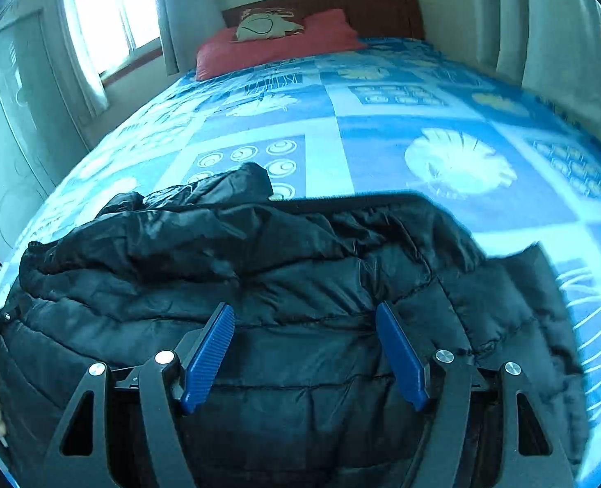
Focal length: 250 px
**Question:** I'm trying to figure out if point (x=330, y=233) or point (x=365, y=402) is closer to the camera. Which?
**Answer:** point (x=365, y=402)

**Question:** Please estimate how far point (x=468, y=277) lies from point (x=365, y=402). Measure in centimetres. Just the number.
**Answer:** 8.6

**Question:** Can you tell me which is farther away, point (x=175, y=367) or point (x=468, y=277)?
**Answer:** point (x=468, y=277)

